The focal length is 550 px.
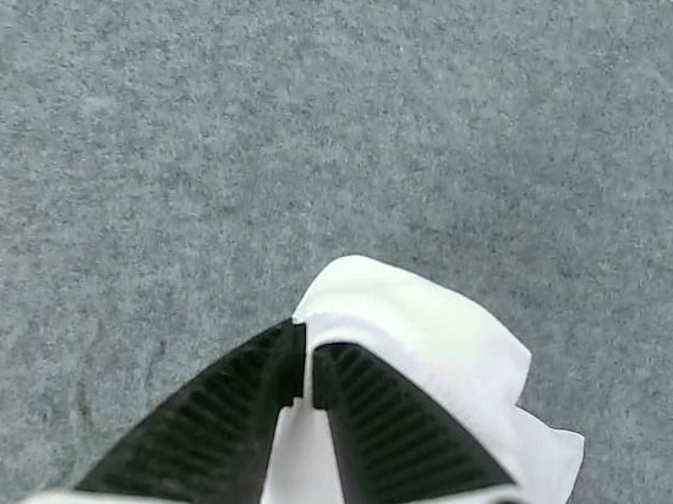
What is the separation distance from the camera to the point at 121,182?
0.287 metres

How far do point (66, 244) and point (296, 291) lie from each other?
115mm

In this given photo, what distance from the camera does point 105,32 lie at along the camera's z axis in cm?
30.2

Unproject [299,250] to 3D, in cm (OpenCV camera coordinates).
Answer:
(-2.0, -0.1, 29.6)

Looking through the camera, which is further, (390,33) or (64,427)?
(390,33)

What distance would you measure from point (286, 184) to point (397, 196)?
0.062m

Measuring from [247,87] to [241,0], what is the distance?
5.3 cm

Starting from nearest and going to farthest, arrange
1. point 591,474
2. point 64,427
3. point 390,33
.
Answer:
point 64,427
point 591,474
point 390,33

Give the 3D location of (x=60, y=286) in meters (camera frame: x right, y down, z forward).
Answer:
(-0.133, 0.017, 0.271)

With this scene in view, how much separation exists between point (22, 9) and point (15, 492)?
0.241 m

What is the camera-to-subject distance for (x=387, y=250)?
305mm

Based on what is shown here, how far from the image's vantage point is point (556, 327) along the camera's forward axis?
0.313m

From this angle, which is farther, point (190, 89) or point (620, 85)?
point (620, 85)

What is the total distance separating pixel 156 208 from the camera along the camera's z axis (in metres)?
0.287

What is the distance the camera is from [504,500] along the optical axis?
7.9 cm

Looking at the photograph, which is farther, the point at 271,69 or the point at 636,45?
the point at 636,45

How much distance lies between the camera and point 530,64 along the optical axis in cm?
34.6

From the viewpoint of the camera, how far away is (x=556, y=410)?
302 mm

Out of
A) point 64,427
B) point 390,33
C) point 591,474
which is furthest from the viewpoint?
point 390,33

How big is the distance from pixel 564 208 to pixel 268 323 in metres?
0.187

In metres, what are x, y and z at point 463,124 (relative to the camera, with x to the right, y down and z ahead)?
(0.075, -0.076, 0.331)

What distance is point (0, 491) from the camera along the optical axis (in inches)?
9.78

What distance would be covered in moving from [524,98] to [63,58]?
0.263 m
